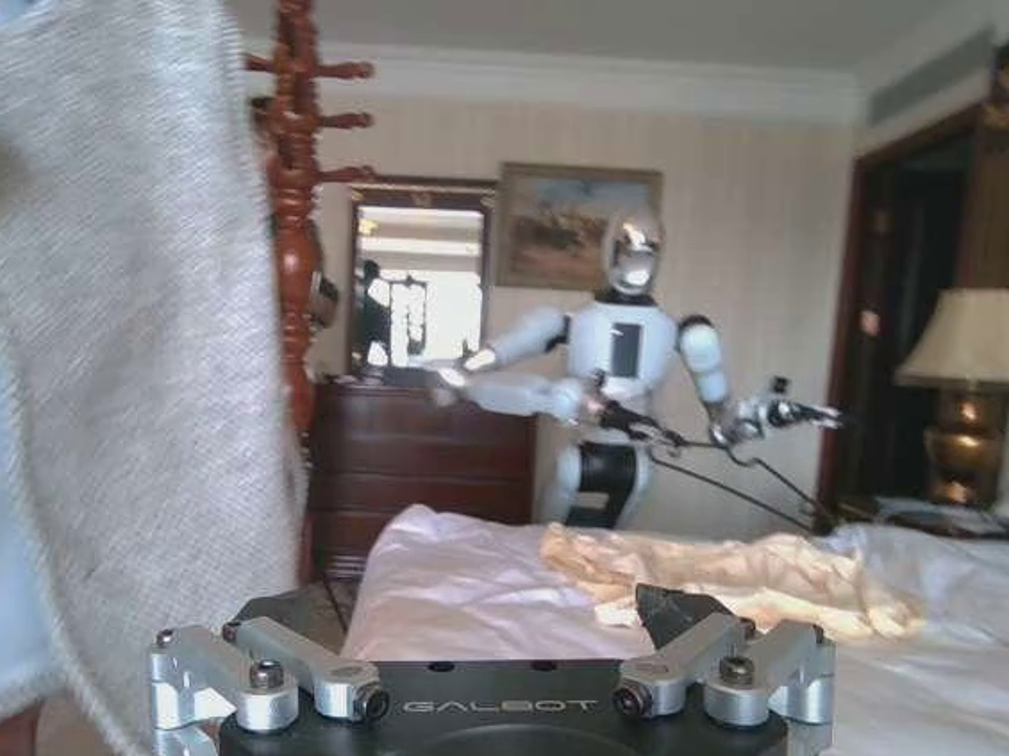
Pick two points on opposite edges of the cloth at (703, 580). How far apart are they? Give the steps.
True size ≈ 67.9 cm
Endpoints: (559, 571), (893, 592)
Apparent size = √((893 − 559)² + (592 − 571)²) = 335 px
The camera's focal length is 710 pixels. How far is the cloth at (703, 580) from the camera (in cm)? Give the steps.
Depth = focal length × true size / apparent size = 710 × 67.9 / 335 = 143.9 cm
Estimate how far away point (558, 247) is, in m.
3.544
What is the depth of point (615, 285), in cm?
184.0
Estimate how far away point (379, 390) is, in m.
3.179
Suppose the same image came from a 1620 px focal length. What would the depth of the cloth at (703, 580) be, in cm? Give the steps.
Depth = focal length × true size / apparent size = 1620 × 67.9 / 335 = 328.4 cm
